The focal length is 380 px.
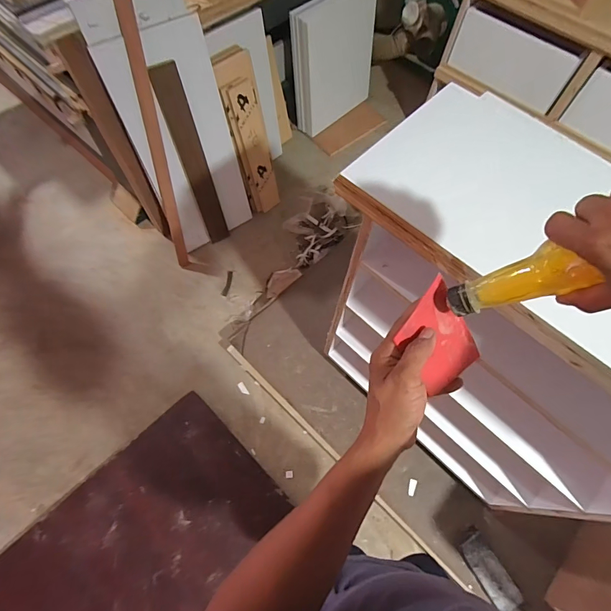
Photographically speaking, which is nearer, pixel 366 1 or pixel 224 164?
pixel 224 164

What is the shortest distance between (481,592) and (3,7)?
2.45 metres

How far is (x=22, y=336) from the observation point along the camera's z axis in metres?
1.40

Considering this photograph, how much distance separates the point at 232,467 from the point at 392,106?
2086 millimetres

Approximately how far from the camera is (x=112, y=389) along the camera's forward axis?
55.52 inches

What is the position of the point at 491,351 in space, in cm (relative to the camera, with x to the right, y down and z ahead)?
(33.8, 8.3, 68.5)

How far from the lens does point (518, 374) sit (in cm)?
67.1

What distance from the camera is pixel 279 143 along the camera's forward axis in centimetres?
198.0

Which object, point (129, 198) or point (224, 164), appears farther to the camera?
point (129, 198)

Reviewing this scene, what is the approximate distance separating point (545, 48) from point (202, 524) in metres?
2.19

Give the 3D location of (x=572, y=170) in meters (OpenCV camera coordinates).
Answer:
(0.480, -0.243, 0.677)

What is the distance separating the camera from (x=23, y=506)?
3.965 feet

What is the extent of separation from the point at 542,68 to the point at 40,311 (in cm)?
225.8

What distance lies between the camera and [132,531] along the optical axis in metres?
1.20

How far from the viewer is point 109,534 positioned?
1184mm

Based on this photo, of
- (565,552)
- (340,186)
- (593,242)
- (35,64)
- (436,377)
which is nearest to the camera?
(593,242)

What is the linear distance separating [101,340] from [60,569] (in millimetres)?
747

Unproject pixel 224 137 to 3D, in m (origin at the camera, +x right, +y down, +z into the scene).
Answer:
(-0.316, -0.652, 1.466)

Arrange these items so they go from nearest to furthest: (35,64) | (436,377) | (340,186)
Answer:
(436,377) → (340,186) → (35,64)

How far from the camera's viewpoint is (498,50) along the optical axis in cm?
161.6

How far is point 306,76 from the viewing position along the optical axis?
1778 millimetres

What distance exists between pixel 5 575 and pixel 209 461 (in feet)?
2.15
